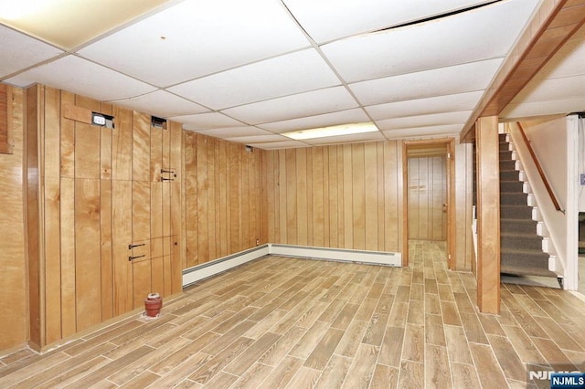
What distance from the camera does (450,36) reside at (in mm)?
1606

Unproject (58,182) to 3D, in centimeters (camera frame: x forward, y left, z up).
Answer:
(241, 210, 11)

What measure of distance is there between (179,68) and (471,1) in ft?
6.03

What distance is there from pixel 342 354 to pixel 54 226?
2735mm

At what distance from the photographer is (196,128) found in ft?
12.8

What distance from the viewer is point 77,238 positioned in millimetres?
2541

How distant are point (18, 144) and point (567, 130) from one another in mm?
6235

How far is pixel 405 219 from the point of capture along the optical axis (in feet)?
15.8

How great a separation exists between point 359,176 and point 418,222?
3.56 metres

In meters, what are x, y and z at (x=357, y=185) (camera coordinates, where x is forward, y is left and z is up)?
(5.18, -1.26, 0.17)

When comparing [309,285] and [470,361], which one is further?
[309,285]

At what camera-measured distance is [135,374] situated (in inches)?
79.6

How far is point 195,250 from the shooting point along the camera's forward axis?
4.14 metres

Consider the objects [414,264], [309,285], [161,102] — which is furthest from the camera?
[414,264]

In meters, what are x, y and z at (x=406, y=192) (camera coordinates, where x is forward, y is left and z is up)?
(4.84, -2.05, 0.04)

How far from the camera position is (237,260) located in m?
5.01

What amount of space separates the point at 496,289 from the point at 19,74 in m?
4.84

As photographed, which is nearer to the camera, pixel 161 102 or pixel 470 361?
pixel 470 361

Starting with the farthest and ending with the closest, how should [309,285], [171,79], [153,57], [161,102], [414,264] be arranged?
[414,264] → [309,285] → [161,102] → [171,79] → [153,57]

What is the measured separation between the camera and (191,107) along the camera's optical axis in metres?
2.89

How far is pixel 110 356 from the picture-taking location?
226cm

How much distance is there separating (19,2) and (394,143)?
4783 mm
